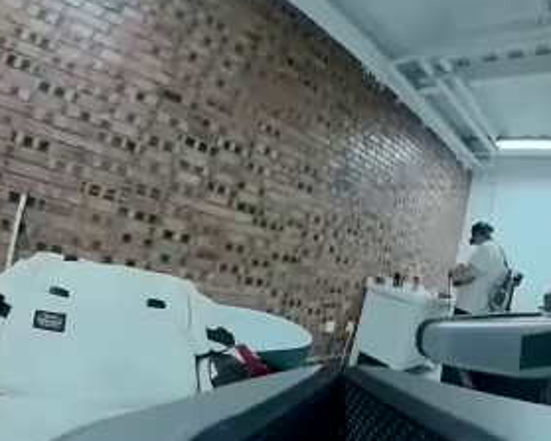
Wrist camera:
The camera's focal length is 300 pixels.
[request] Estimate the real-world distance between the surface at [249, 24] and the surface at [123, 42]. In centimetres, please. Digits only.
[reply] 72.0
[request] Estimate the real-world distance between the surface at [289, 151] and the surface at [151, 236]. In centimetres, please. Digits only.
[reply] 95.2
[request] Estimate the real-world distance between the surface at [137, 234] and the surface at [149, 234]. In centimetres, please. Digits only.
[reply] 5.7
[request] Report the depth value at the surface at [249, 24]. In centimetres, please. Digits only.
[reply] 159.0
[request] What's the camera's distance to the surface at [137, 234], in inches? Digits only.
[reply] 56.7
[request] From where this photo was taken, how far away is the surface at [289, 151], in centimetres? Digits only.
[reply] 186.1
